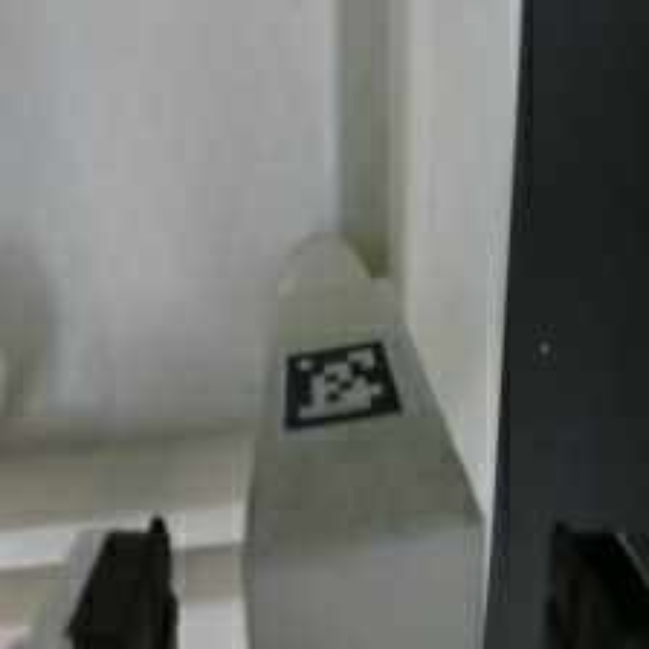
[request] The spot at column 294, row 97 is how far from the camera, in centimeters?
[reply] Maybe 13.3 centimeters.
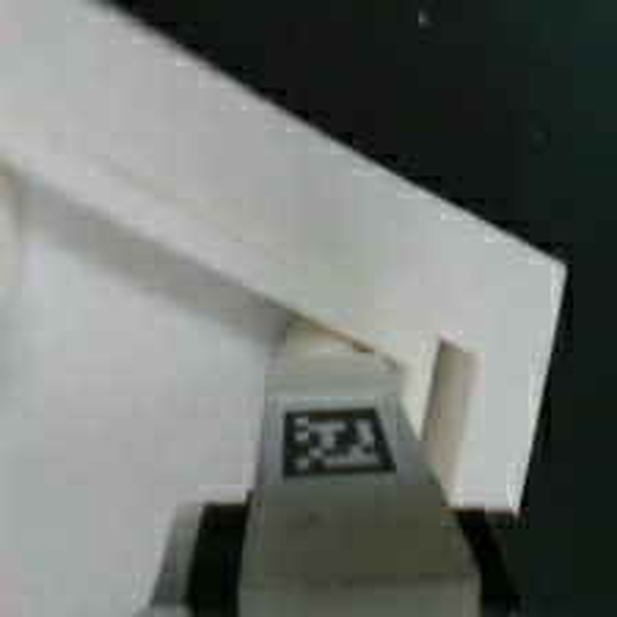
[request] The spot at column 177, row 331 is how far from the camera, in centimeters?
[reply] Maybe 14.1 centimeters.
